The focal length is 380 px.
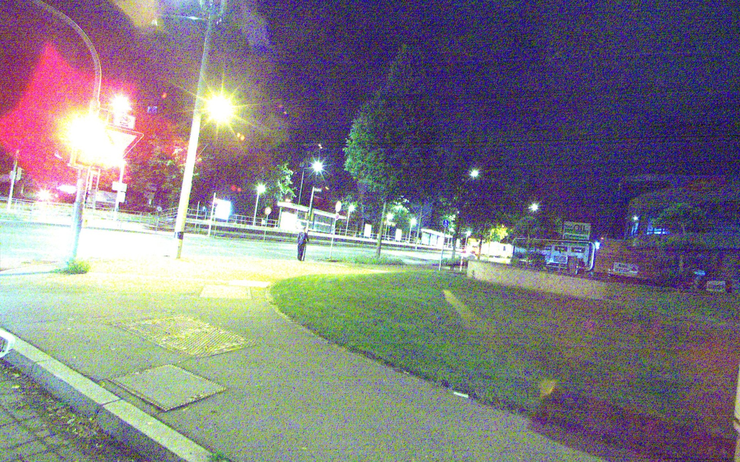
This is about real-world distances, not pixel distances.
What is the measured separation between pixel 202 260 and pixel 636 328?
13.1 metres

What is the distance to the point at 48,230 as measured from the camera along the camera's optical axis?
17429mm

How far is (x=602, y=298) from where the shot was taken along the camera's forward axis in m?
7.04

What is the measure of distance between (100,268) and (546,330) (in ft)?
33.2

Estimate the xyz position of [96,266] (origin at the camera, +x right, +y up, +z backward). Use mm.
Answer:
(-6980, -621, -9661)

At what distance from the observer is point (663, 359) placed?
4.74 meters

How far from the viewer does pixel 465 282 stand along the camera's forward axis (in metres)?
7.68

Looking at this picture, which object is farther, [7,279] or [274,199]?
[274,199]

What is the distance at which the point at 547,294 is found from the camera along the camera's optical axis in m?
6.91

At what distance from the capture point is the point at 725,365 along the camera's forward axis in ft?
15.4

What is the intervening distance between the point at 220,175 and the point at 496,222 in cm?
5063

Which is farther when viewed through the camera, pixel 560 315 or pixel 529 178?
pixel 529 178

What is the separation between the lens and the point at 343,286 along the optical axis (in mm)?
8614

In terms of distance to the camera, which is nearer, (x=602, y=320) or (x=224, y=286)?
(x=602, y=320)

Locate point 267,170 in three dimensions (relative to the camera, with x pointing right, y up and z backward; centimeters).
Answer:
(-1522, 996, -5566)

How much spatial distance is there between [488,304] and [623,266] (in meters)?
60.3

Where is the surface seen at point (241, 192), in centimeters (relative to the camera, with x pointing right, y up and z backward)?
(-1944, 710, -5696)

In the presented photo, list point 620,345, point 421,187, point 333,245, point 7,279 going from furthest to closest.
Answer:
point 333,245 > point 421,187 > point 7,279 > point 620,345

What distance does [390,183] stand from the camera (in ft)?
75.5

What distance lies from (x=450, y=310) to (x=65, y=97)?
53246 mm

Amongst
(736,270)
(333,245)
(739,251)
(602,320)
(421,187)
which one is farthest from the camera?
(736,270)

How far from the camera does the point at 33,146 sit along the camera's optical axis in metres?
41.7

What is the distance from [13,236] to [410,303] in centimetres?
1592
